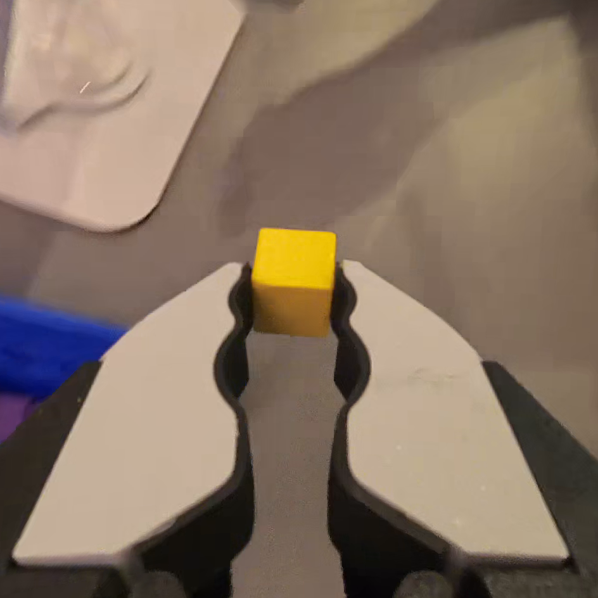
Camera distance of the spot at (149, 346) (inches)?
Approx. 3.8 in
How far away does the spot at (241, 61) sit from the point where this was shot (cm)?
Approx. 37.8 cm
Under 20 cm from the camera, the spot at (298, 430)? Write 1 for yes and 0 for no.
0
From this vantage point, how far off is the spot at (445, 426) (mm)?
Approx. 79 mm
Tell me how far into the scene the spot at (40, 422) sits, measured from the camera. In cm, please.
Approx. 7.9 cm
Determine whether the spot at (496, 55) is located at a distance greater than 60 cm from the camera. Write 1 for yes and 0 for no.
0
